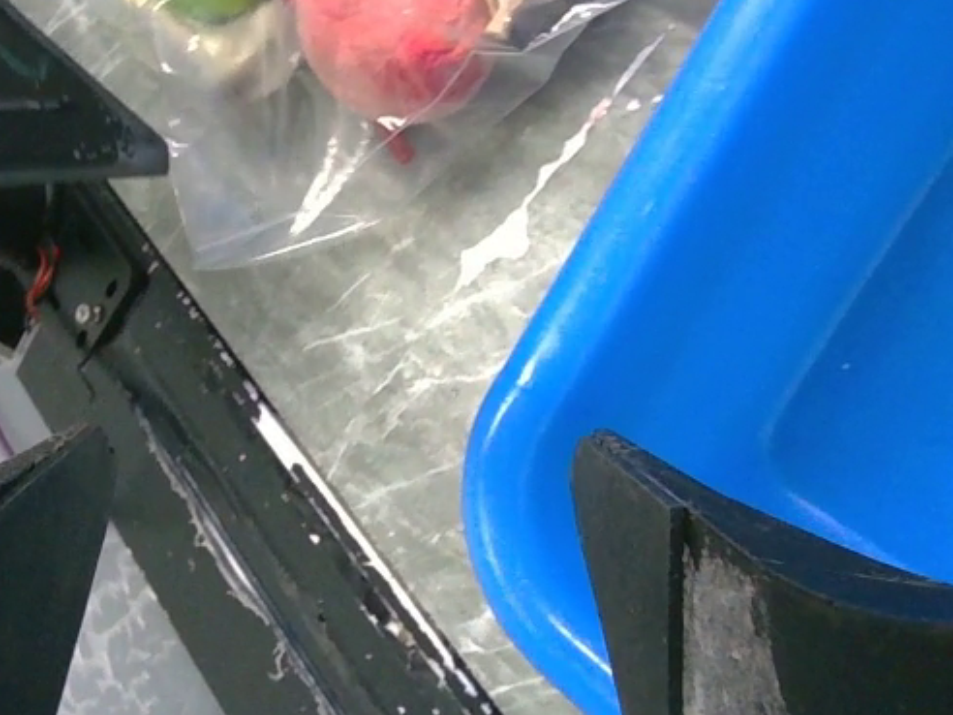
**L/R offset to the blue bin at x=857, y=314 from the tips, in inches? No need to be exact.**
right 6 inches

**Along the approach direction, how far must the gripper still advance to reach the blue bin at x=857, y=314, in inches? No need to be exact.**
3 inches

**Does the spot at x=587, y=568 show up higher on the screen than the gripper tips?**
no

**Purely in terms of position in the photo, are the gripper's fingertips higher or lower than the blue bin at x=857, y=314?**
lower

